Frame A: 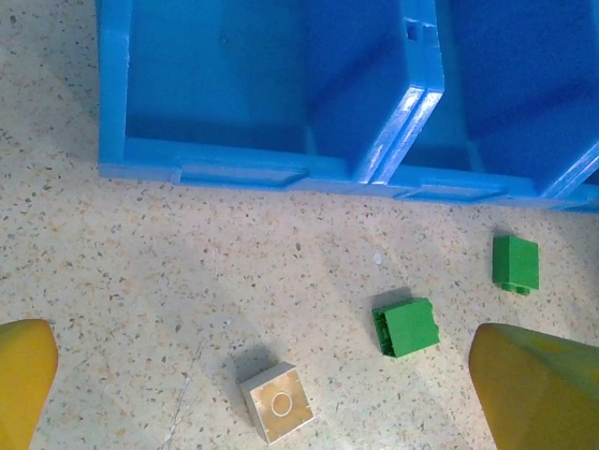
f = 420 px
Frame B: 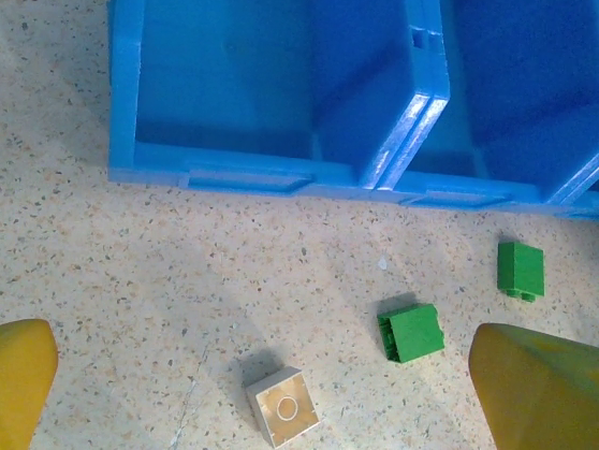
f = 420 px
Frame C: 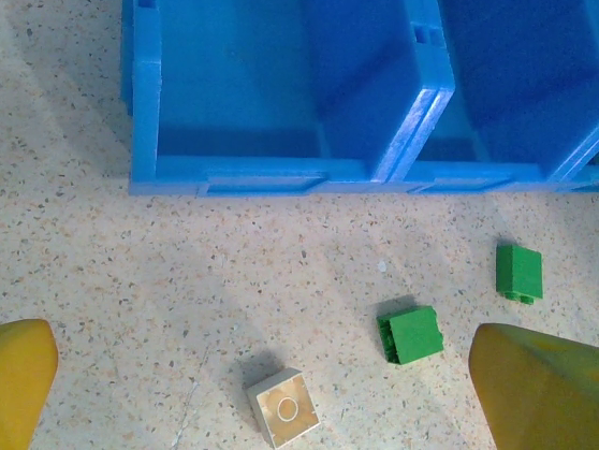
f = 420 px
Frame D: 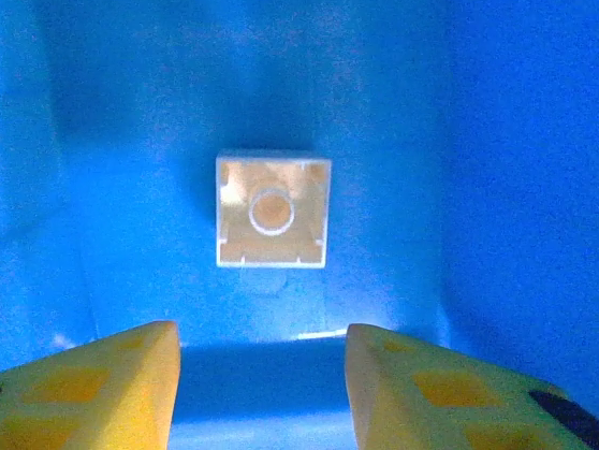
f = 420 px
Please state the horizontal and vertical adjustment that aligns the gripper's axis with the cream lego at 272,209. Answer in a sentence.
The sideways and vertical offset from the gripper's axis to the cream lego at 272,209 is 0.003m to the right and 0.015m up.

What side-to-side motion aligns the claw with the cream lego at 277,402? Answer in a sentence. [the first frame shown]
The horizontal offset in the image from the tool tip to the cream lego at 277,402 is 0.010m to the right.

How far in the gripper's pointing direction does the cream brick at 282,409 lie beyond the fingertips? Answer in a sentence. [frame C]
Ignoring sideways offset, the cream brick at 282,409 is ahead of the fingertips along the gripper's axis by 0.090m.

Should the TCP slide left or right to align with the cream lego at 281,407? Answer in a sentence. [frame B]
Relative to my fingers, the cream lego at 281,407 is on my right.

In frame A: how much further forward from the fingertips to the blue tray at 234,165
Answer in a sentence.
Looking down the gripper's axis, the fingertips are behind the blue tray at 234,165 by 0.140m.

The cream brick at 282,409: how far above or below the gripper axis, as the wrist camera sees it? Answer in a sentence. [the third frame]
Relative to where the jaws point in the wrist view, the cream brick at 282,409 is 0.149m down.

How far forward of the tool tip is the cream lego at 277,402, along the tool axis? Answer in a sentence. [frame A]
The gripper's remaining advance to be level with the cream lego at 277,402 is 0.090m.

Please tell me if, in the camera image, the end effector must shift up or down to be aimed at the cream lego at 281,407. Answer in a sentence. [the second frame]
Aiming the end effector at the cream lego at 281,407 requires, in the camera image, a move down.

